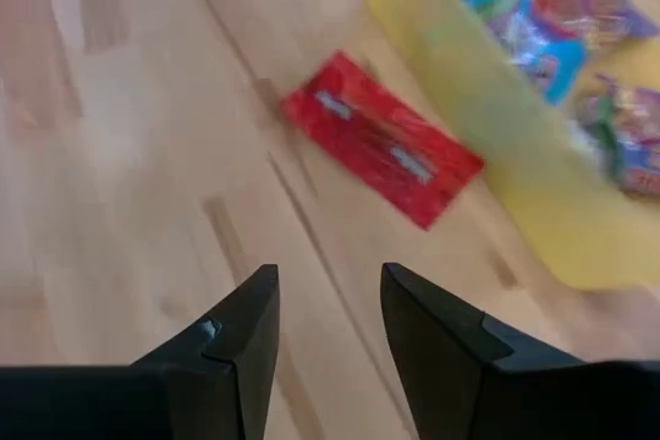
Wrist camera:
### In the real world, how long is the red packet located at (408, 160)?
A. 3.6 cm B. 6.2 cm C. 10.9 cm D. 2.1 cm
C. 10.9 cm

